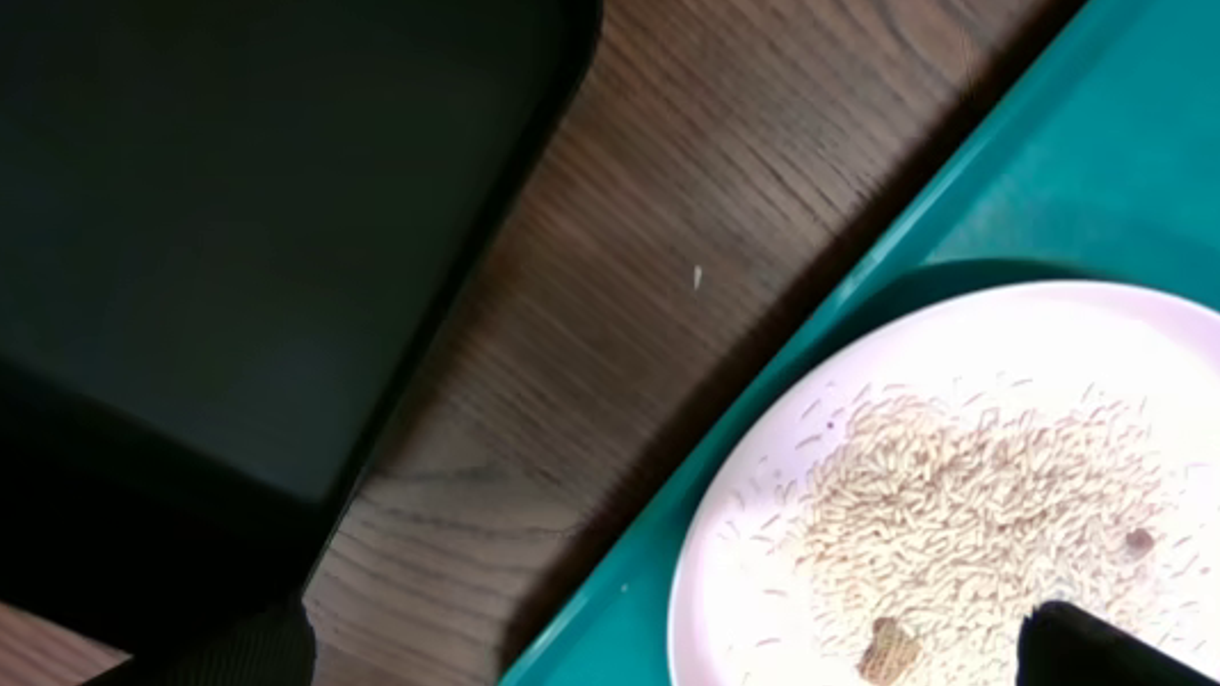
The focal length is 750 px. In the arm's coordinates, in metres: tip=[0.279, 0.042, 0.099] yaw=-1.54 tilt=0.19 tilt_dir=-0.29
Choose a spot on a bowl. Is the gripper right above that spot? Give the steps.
Bowl: pixel (1056, 334)
Spot straight below the gripper: (644, 385)
Error right in the image ≈ 0.103 m
Error up in the image ≈ 0.017 m
Image right, in the arm's axes = (cos(yaw), sin(yaw)) = (cos(-1.54), sin(-1.54)) = (0.031, -1.000)
Image up, in the arm's axes = (-sin(yaw), cos(yaw)) = (1.000, 0.031)
Move = error right * image right + error up * image up = 0.103 * (0.031, -1.000) + 0.017 * (1.000, 0.031) = (0.020, -0.102) m
New position = tip + move = (0.279, 0.042) + (0.020, -0.102) = (0.299, -0.060) m
Distance to move = sqrt(0.020^2 + (-0.102)^2) = 0.104 m
Lined up (within 0.02 m)? 0.104 >= 0.02, so no
